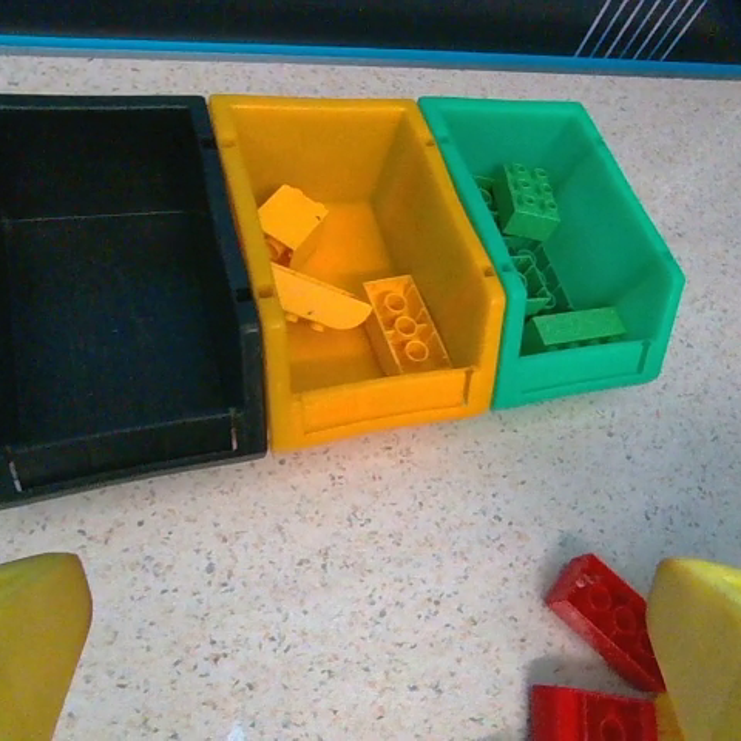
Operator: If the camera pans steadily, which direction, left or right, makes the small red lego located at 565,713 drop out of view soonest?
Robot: Left
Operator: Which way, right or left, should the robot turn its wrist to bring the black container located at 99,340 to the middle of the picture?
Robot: Left
